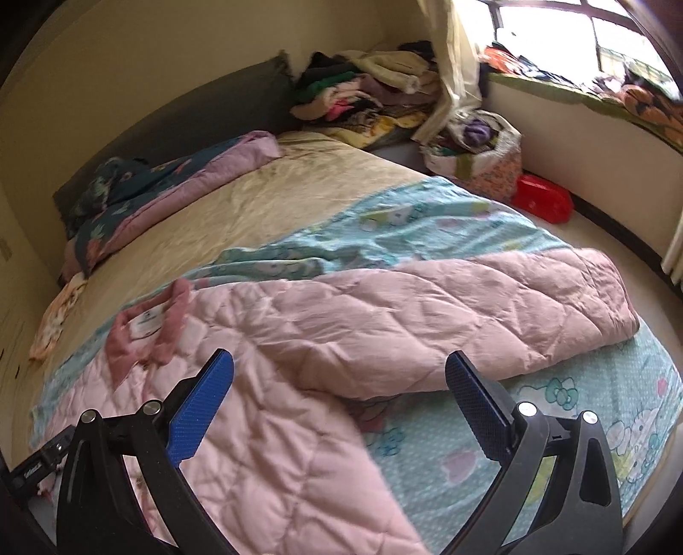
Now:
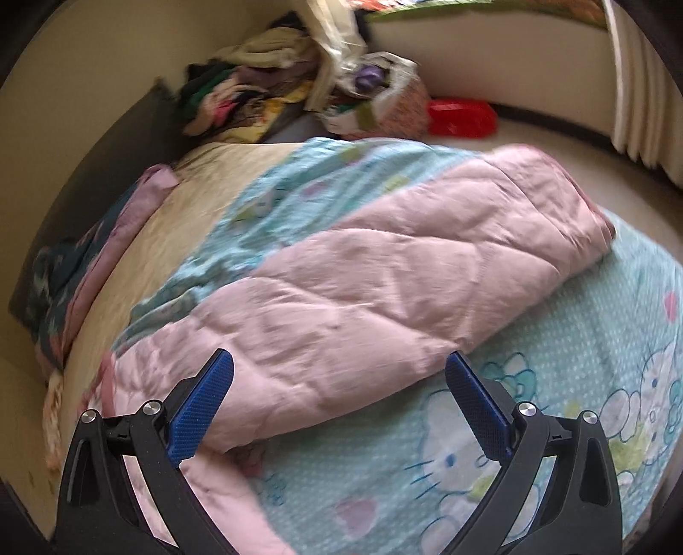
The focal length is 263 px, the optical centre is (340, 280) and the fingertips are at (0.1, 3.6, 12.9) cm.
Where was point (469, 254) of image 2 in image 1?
[560, 309]
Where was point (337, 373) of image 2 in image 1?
[482, 354]
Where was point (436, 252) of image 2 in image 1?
[542, 301]
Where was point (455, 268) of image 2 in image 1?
[552, 314]
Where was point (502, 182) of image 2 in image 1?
[584, 272]
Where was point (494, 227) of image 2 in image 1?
[575, 298]
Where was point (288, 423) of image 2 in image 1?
[438, 383]
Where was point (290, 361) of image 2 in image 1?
[446, 340]
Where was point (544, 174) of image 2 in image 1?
[609, 276]
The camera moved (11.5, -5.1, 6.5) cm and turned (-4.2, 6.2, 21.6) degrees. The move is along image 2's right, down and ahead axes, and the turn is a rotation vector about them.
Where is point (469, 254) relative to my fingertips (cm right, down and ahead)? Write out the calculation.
Same point in image 1: (560, 309)
Lens distortion: too large to triangulate
Depth ≈ 16.0 cm
Right of the camera ≈ 8.6 cm
Down from the camera ≈ -1.7 cm
Offset = (right, down, depth) - fingertips = (8.6, -1.7, 16.0) - (0.1, 3.6, 12.9) = (8.5, -5.3, 3.1) cm
Between the fingers? no
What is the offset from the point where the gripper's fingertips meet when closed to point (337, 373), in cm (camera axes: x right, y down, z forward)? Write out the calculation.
Same point in image 1: (482, 354)
Lens distortion: too large to triangulate
Depth ≈ 14.8 cm
Right of the camera ≈ -0.2 cm
Down from the camera ≈ 5.5 cm
Offset = (right, down, depth) - fingertips = (-0.2, 5.5, 14.8) - (0.1, 3.6, 12.9) = (-0.3, 1.9, 1.9) cm
Between the fingers? no
